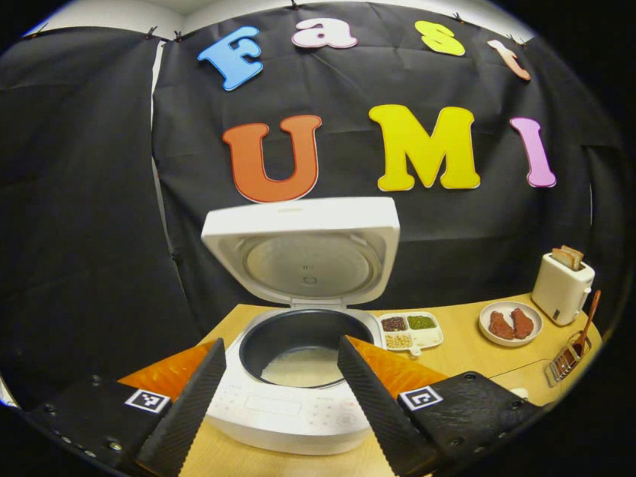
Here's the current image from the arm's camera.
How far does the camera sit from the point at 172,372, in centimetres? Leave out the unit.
8.4

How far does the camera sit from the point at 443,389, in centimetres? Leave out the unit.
6.7

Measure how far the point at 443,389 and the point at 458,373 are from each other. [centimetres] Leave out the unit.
41.4

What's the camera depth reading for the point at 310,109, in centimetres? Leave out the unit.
59.5

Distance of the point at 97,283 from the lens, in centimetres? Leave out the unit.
44.7

